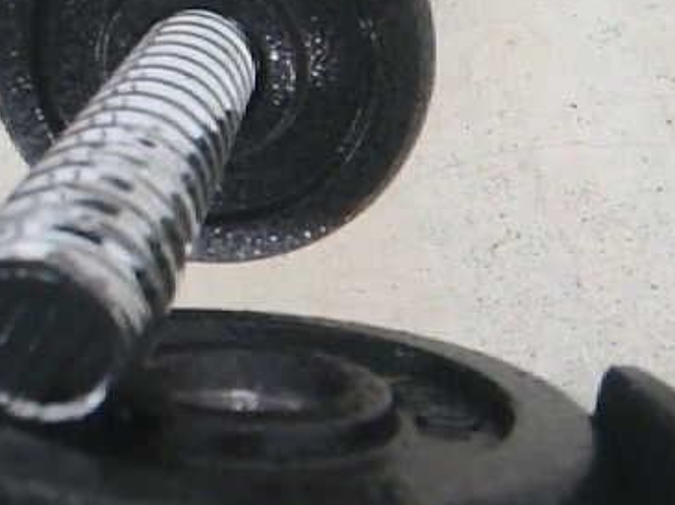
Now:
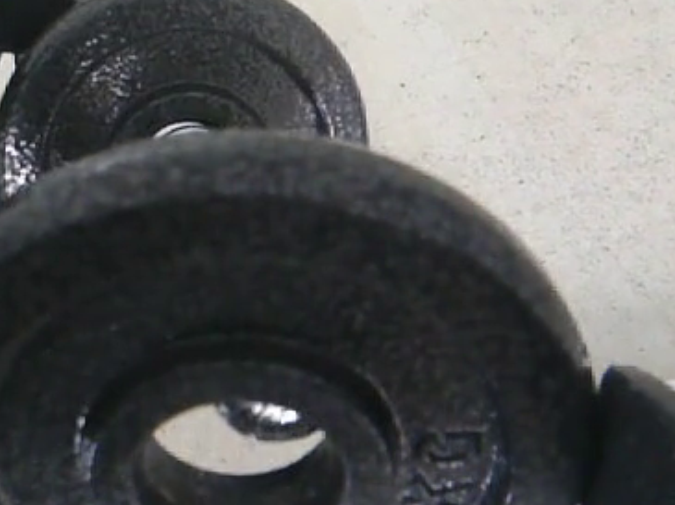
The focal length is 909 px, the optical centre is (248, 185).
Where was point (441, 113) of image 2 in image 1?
[613, 149]
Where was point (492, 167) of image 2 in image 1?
[665, 226]
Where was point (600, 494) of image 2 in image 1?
on the gripper
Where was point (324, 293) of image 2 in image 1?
moved
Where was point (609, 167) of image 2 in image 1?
out of view
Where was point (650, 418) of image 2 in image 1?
on the gripper
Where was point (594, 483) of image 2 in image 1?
on the gripper
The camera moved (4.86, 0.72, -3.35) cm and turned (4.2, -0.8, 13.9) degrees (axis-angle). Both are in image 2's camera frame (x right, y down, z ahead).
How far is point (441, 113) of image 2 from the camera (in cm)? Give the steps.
In image 1: (613, 149)
Lens distortion: small
With the camera's turn undone = (613, 149) rotated by (-4.2, 0.8, -13.9) degrees = (615, 127)
Parallax in x = 615 - 441 = 174 px
Pixels from centre = 615 - 248 = 367 px
Depth = (focal length * move right - pixels from centre * move ahead) / parallax = (909 * 4.86 - 367 * (-3.35)) / 174 = (4417.74 - (-1229.45)) / 174 = 5647.19 / 174 = 32.5 cm
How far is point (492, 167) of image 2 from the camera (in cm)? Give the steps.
In image 1: (665, 226)
Lens distortion: small
With the camera's turn undone = (665, 226) rotated by (-4.2, 0.8, -13.9) degrees = (687, 189)
Parallax in x = 687 - 492 = 195 px
Pixels from centre = 687 - 248 = 439 px
Depth = (focal length * move right - pixels from centre * move ahead) / parallax = (909 * 4.86 - 439 * (-3.35)) / 195 = (4417.74 - (-1470.65)) / 195 = 5888.39 / 195 = 30.2 cm
